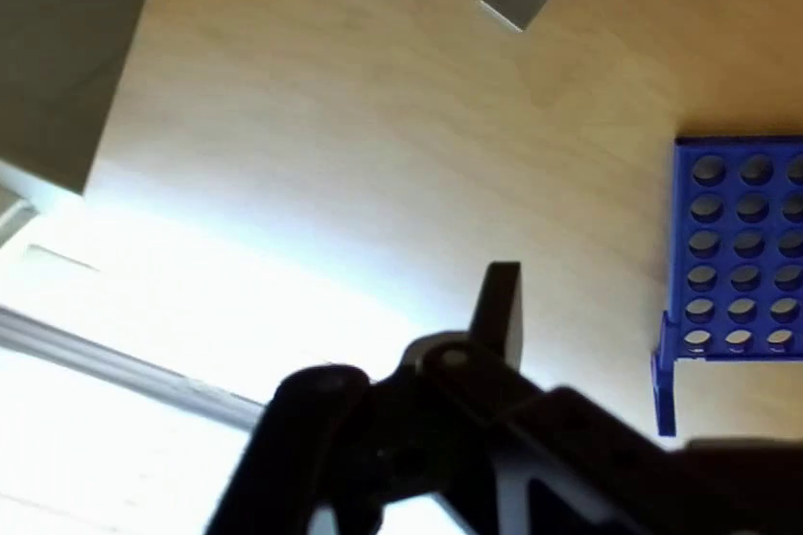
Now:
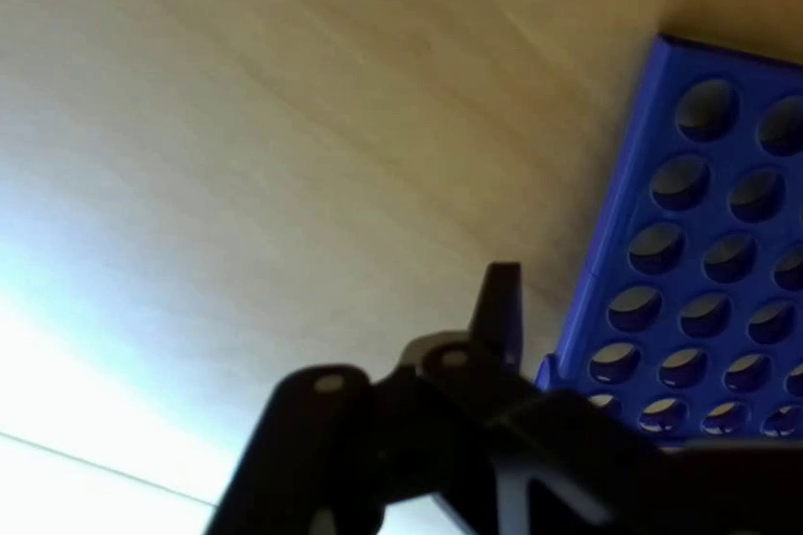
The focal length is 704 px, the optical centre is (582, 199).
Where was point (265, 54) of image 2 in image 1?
[502, 182]
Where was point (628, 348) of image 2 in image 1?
[706, 302]
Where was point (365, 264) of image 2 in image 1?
[562, 274]
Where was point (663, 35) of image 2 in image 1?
[677, 139]
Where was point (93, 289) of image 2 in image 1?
[442, 301]
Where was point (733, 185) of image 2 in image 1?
[735, 205]
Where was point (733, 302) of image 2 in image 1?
[760, 269]
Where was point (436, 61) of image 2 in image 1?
[575, 171]
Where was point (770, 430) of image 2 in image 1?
out of view
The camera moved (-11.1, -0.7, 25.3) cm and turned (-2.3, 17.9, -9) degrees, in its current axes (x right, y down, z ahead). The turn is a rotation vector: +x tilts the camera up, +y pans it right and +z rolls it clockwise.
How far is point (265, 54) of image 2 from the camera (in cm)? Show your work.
Same point in image 1: (502, 182)
Lens distortion: small
Without the rotation = (502, 182) rotated by (2.3, -17.9, 9) degrees = (270, 119)
Parallax in y = 119 - 54 = 65 px
Pixels from centre = 119 - 199 = -80 px
Depth = (focal length · move down - pixels from centre · move ahead) / parallax = (704 · (-0.7) - (-80) · 25.3) / 65 = (-492.8 - (-2024)) / 65 = 1531.2 / 65 = 23.6 cm
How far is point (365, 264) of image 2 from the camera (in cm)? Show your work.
Same point in image 1: (562, 274)
Lens distortion: small
Without the rotation = (562, 274) rotated by (2.3, -17.9, 9) degrees = (323, 227)
Parallax in x = 323 - 365 = -42 px
Pixels from centre = 323 - 582 = -259 px
Depth = (focal length · move right - pixels from centre · move ahead) / parallax = (704 · (-11.1) - (-259) · 25.3) / (-42) = (-7814.4 - (-6552.7)) / (-42) = -1261.7 / (-42) = 30.0 cm
